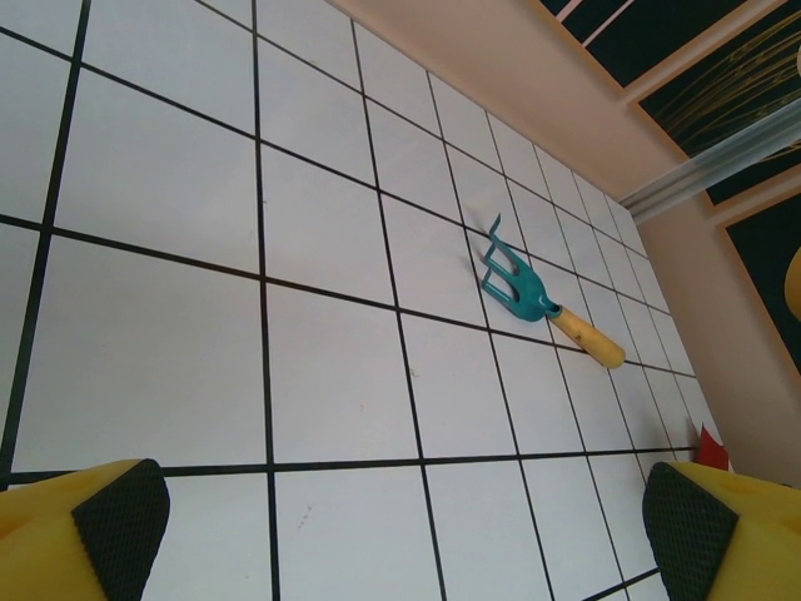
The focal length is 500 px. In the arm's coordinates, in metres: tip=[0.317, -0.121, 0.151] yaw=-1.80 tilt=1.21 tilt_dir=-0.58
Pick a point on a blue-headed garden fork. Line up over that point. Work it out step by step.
Blue-headed garden fork: pixel (532, 294)
Going straight down, the gripper lands at: (145, 559)
Offset right in the image ≈ 0.273 m
Offset up in the image ≈ 0.240 m
Image right, in the arm's axes = (cos(yaw), sin(yaw)) = (cos(-1.80), sin(-1.80)) = (-0.227, -0.974)
Image up, in the arm's axes = (-sin(yaw), cos(yaw)) = (0.974, -0.227)
Move = offset right × image right + offset up × image up = 0.273 × (-0.227, -0.974) + 0.240 × (0.974, -0.227) = (0.172, -0.320) m
New position = tip + move = (0.317, -0.121) + (0.172, -0.320) = (0.489, -0.441) m
Length of the move = √(0.172² + (-0.320)²) = 0.363 m
Lined up before the move (within 0.02 m)? 0.363 ≥ 0.02, so no
